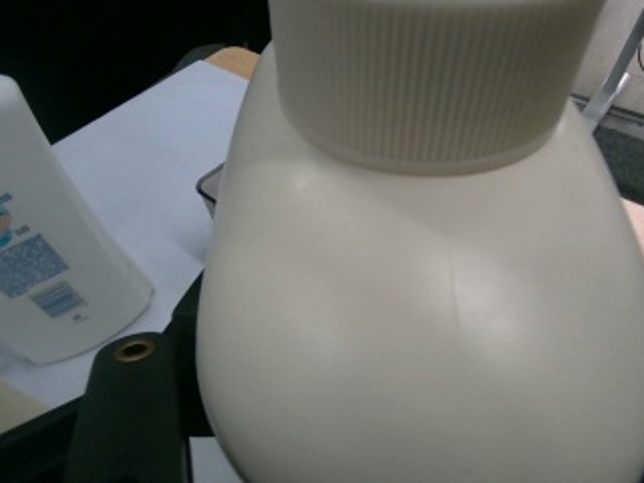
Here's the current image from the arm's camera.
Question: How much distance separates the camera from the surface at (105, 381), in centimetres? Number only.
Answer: 7.3

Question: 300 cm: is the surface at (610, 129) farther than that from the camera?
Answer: nope

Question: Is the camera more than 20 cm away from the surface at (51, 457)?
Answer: nope

